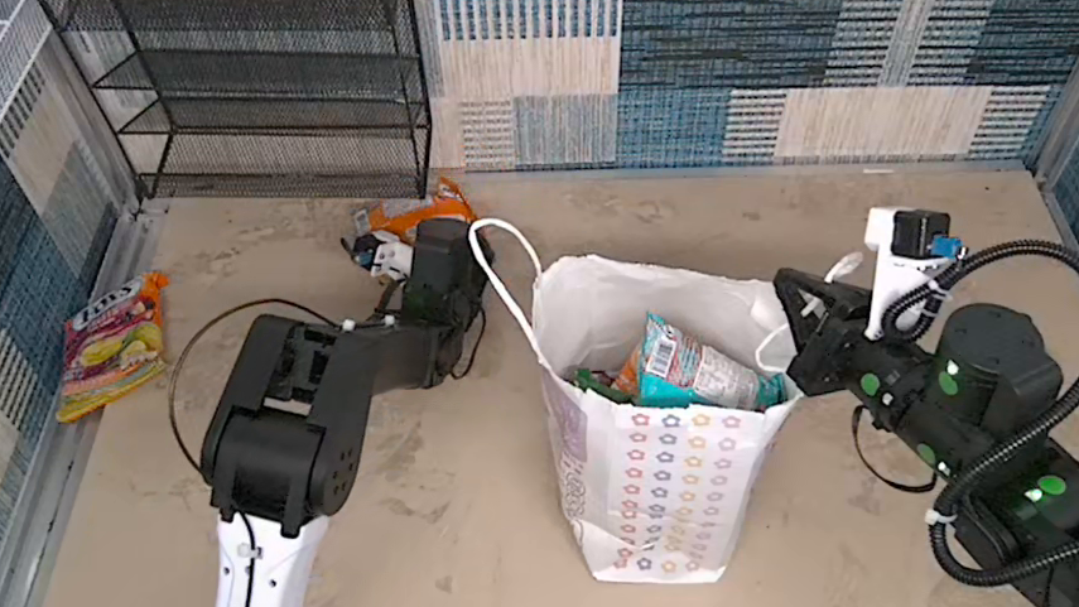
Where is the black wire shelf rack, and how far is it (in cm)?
(230, 54), 113.2 cm
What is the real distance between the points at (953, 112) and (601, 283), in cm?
65.3
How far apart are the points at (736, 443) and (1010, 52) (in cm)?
71.9
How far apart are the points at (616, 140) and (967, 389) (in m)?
0.734
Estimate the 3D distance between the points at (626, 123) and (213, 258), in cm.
53.9
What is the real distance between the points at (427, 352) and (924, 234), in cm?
42.5
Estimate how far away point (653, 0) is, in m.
1.100
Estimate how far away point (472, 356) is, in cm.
100.7
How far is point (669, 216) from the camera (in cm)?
119.9
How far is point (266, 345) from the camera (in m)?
0.671
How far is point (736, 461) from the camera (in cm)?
75.0
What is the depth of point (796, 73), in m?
1.184
